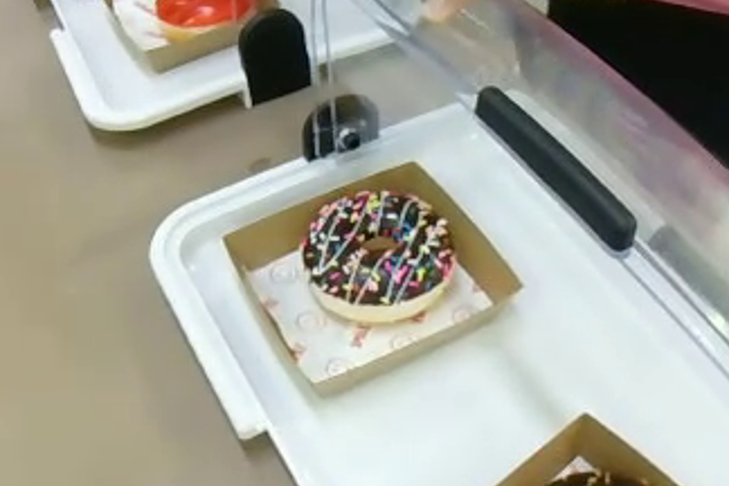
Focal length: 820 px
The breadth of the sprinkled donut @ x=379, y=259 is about 9 cm.
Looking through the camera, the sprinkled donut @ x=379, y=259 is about 48 cm away.
